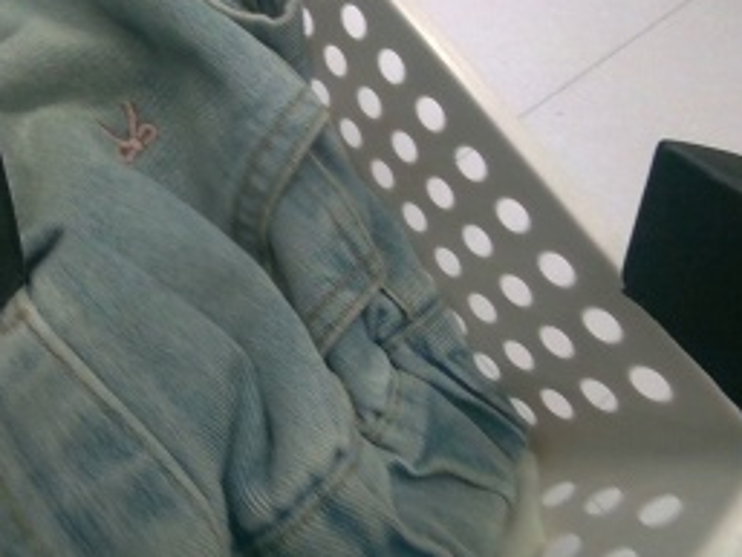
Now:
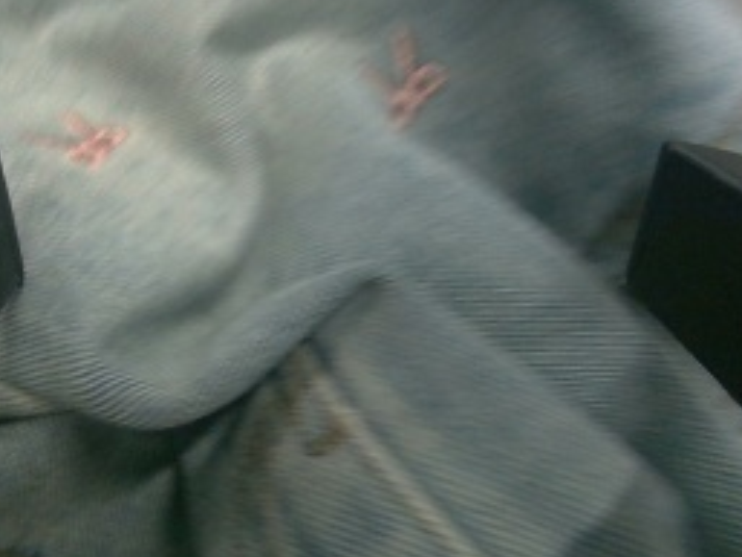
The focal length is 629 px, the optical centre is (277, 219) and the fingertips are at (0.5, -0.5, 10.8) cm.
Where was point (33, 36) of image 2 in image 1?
out of view
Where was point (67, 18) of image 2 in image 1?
out of view
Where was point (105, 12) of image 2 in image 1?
out of view
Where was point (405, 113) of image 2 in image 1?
[132, 154]
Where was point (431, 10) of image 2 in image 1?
[144, 87]
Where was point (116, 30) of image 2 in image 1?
out of view
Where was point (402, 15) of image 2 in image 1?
[126, 91]
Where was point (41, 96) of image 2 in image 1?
out of view
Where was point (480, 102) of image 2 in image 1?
[178, 145]
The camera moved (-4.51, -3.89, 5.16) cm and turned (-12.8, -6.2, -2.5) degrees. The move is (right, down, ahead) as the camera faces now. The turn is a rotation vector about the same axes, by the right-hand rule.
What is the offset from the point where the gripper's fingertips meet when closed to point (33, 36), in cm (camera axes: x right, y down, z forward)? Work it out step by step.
In image 1: out of view, so can't triangulate
Depth ≈ 12.3 cm
Right of the camera = (x - centre x) × depth / focal length = (33 - 277) × 12.3 / 629 = -4.8 cm
Down from the camera = (y - centre y) × depth / focal length = (36 - 219) × 12.3 / 629 = -3.6 cm
From the fingertips = (right, down, depth) - fingertips = (-4.8, -3.6, 12.3) - (0.5, -0.5, 10.8) = (-5.3, -3.1, 1.5) cm
Would the fingertips close on that exact spot? no
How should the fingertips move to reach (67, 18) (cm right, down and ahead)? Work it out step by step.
In image 1: out of view, so can't triangulate
Depth ≈ 12.3 cm
Right of the camera = (x - centre x) × depth / focal length = (67 - 277) × 12.3 / 629 = -4.1 cm
Down from the camera = (y - centre y) × depth / focal length = (18 - 219) × 12.3 / 629 = -3.9 cm
From the fingertips = (right, down, depth) - fingertips = (-4.1, -3.9, 12.3) - (0.5, -0.5, 10.8) = (-4.6, -3.4, 1.5) cm
Would the fingertips close on that exact spot? no
